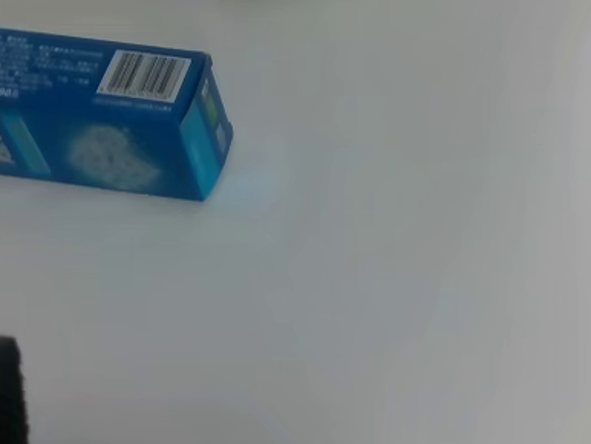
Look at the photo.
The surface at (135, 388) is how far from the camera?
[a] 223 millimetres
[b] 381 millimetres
b
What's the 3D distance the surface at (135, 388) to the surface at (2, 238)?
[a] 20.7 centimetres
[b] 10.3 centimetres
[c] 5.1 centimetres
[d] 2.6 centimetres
b
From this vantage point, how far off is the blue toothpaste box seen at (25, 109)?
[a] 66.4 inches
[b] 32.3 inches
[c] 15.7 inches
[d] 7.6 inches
c
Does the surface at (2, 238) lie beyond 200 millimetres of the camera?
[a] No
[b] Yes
b
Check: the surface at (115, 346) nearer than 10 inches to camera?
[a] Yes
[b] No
b
